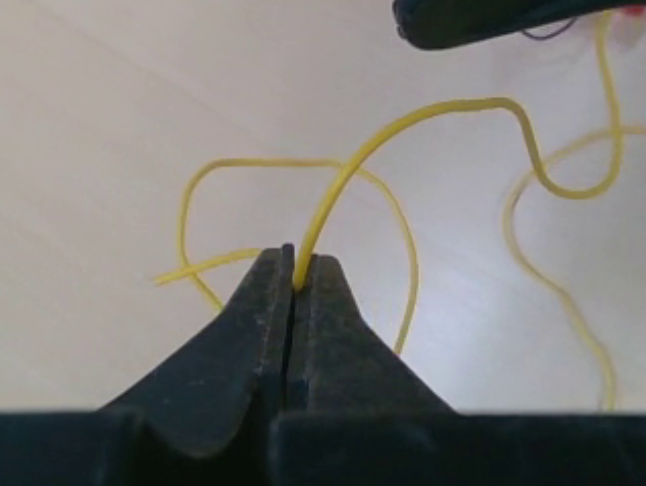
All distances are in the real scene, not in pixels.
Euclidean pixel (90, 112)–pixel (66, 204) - 2.2 inches
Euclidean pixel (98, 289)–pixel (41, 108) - 4.6 inches
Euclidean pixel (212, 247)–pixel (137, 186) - 2.3 inches
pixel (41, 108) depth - 18.9 inches
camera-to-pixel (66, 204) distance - 18.8 inches
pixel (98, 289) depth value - 18.6 inches
